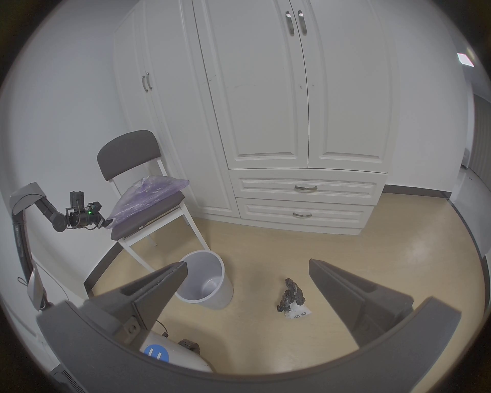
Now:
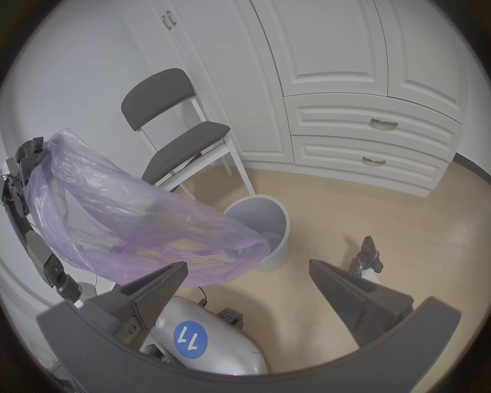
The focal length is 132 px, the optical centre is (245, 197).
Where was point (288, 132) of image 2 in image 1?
[233, 195]
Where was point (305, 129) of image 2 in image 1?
[246, 193]
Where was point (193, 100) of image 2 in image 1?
[159, 160]
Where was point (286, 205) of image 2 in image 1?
[233, 253]
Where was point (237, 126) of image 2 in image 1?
[194, 184]
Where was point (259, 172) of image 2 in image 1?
[212, 223]
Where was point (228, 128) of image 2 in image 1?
[183, 196]
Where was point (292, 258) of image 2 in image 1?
[237, 297]
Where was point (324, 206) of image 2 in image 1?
[264, 253]
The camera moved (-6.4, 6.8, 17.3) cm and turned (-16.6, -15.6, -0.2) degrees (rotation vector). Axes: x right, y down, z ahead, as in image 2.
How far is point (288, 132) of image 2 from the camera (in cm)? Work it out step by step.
Same point in image 1: (233, 195)
Lens distortion: too large to triangulate
Estimated depth ≈ 58.3 cm
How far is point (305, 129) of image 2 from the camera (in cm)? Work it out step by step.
Same point in image 1: (246, 193)
Lens distortion: too large to triangulate
Estimated depth ≈ 52.2 cm
